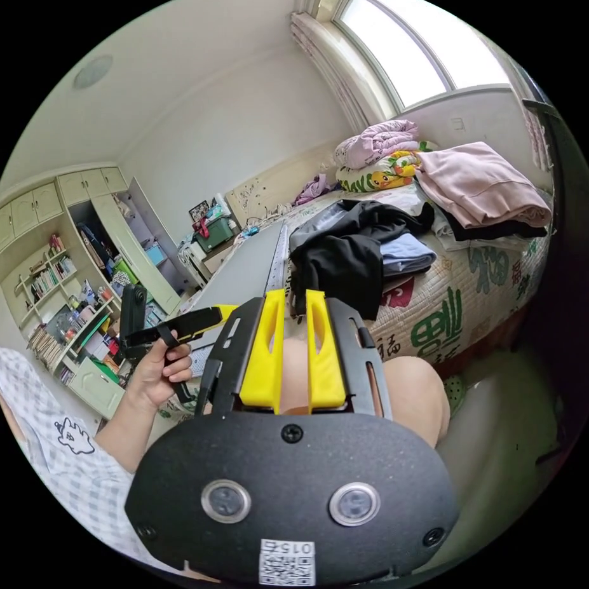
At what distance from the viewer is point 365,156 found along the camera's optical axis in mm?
1107

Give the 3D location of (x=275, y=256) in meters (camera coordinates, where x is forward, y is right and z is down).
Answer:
(0.940, -0.101, -0.202)

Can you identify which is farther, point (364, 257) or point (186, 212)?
point (186, 212)

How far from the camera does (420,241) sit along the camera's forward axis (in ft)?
1.37

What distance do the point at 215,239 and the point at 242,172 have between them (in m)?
1.18

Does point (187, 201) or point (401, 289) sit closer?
point (401, 289)

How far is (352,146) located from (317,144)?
1501 millimetres

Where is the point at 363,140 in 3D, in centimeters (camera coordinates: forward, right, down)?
(101.4, 53.0, -117.0)

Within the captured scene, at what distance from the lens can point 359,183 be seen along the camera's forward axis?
4.609 ft

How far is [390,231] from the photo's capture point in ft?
1.33

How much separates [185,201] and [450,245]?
352.9 cm

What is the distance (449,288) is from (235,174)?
3.14 metres

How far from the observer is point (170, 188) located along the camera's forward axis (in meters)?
2.41

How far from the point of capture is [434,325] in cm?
35.3

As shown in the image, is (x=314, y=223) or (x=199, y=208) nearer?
(x=314, y=223)

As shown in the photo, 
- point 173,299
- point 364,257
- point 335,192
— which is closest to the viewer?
point 364,257

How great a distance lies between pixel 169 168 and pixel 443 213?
373.2cm

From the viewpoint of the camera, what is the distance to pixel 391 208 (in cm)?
41.1

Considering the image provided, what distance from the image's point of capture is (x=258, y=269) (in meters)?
0.89

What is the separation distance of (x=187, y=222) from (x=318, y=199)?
2.30 meters

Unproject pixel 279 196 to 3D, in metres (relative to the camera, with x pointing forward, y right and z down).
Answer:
(2.571, -0.224, -1.533)

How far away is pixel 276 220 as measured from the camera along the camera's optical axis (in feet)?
7.29

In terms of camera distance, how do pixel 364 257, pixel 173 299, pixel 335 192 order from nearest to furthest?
pixel 364 257 → pixel 335 192 → pixel 173 299
